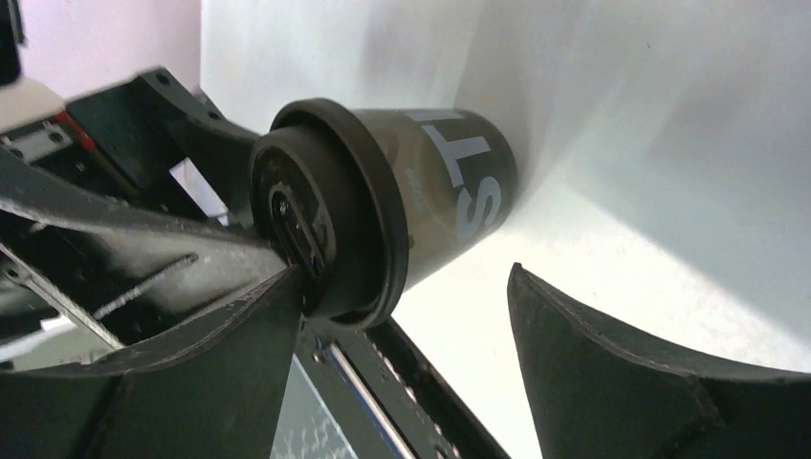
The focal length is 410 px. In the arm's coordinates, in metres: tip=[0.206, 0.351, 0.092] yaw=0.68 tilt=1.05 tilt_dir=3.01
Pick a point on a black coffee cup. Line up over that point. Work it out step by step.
Black coffee cup: at (383, 184)
Going straight down, the gripper lands at: (404, 276)
Error right in the image ≈ 0.001 m
Error up in the image ≈ 0.034 m
Image right, in the arm's axes = (cos(yaw), sin(yaw)) = (cos(0.68), sin(0.68)) = (0.778, 0.629)
Image up, in the arm's axes = (-sin(yaw), cos(yaw)) = (-0.629, 0.778)
Move = error right × image right + error up × image up = 0.001 × (0.778, 0.629) + 0.034 × (-0.629, 0.778) = (-0.021, 0.027) m
New position = tip + move = (0.206, 0.351) + (-0.021, 0.027) = (0.185, 0.378) m
Length of the move = √((-0.021)² + 0.027²) = 0.034 m
Lined up already (within 0.02 m)? 0.034 ≥ 0.02, so no
